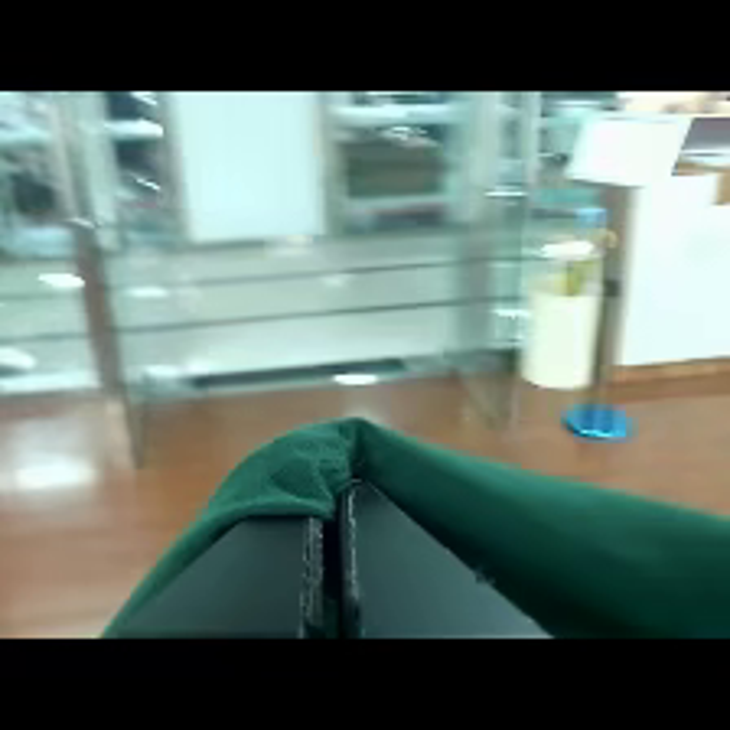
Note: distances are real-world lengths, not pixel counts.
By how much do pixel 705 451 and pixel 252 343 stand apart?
863 millimetres

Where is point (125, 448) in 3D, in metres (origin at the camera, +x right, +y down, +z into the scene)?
(-0.380, 0.125, 1.385)

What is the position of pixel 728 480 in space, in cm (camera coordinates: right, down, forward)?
(61.7, 16.4, 124.5)

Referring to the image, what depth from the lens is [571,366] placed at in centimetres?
153.6

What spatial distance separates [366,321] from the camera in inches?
63.52

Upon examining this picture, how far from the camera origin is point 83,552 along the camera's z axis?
1.126 m

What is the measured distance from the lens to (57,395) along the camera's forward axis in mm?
1561

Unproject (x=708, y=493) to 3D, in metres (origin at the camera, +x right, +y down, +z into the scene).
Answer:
(0.572, 0.180, 1.215)

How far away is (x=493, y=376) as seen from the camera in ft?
5.111

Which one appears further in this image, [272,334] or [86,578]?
[272,334]

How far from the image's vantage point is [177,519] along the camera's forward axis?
1.192 metres

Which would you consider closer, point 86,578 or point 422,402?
point 86,578

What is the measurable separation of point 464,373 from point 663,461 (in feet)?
1.470

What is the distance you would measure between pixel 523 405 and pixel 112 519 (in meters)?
0.771

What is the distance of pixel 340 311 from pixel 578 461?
561 mm

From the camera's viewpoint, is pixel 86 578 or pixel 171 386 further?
pixel 171 386

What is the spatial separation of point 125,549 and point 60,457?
1.012ft

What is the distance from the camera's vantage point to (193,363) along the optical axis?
1589 mm

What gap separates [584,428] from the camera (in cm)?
139.9

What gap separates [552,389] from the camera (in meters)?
1.545

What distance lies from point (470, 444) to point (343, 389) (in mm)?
314
